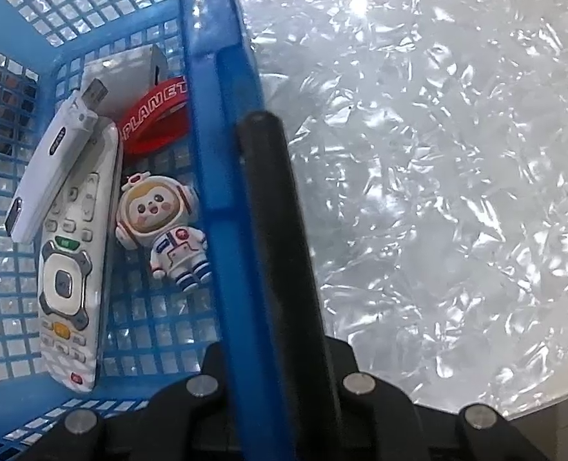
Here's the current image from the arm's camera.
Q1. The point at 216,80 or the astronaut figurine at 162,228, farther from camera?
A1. the astronaut figurine at 162,228

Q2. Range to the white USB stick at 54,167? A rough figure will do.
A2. 17 centimeters

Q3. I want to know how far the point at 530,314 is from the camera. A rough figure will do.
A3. 17 centimeters

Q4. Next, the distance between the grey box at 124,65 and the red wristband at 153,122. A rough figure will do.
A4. 4 centimeters

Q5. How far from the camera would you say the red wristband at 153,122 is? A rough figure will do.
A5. 18 centimeters

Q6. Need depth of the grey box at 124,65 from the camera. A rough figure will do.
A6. 19 centimeters

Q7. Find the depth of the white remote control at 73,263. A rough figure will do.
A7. 18 centimeters

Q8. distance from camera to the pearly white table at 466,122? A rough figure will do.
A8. 19 centimeters

